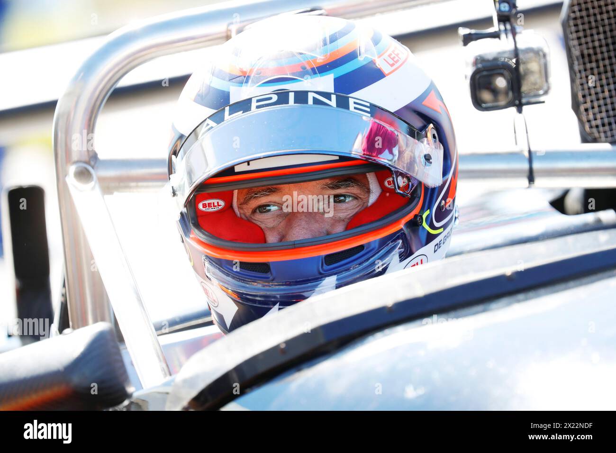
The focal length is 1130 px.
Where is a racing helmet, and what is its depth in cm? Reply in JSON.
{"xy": [301, 140], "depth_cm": 90.7}
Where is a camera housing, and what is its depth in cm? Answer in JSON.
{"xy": [508, 71], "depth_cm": 113.5}
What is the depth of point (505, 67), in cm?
113.3
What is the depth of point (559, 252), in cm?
66.8
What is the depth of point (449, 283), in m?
0.647
